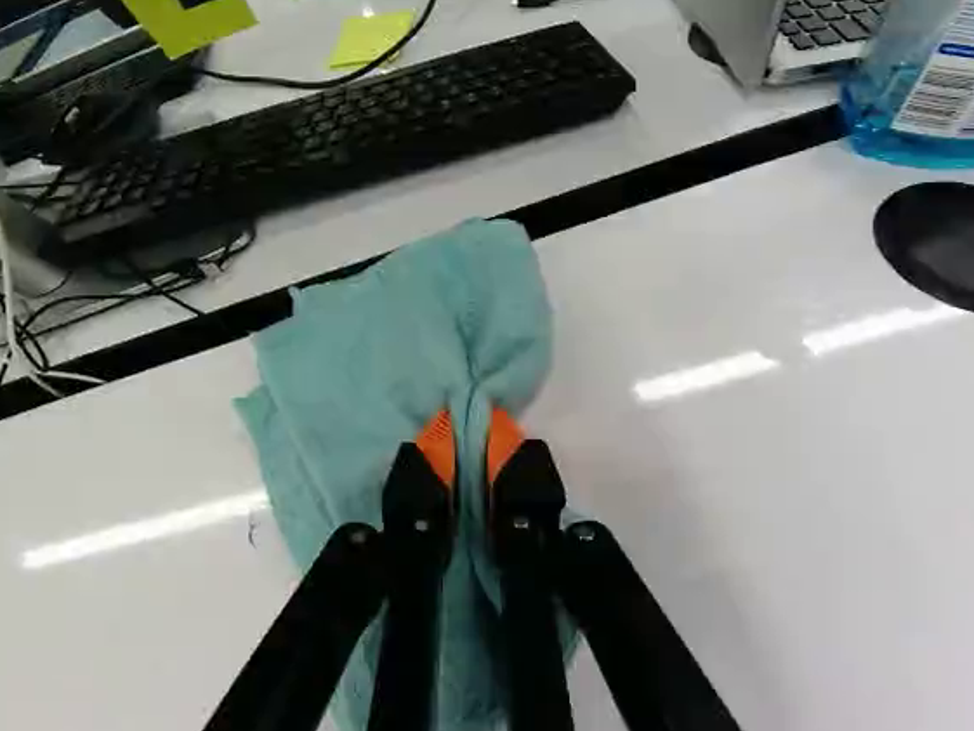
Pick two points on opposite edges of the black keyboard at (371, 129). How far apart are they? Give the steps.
Physical size ≈ 43.4 cm
Endpoints: (57, 220), (615, 60)
Size in pixels = √((615 - 57)² + (220 - 60)²) = 580 px
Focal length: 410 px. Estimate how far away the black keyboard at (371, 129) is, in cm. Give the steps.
Depth = focal length × physical size / size in pixels = 410 × 43.4 / 580 = 30.7 cm
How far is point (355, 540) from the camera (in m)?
0.121
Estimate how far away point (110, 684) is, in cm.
19.0
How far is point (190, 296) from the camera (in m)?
0.296
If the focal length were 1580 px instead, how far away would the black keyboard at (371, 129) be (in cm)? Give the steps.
Depth = focal length × physical size / size in pixels = 1580 × 43.4 / 580 = 118.2 cm
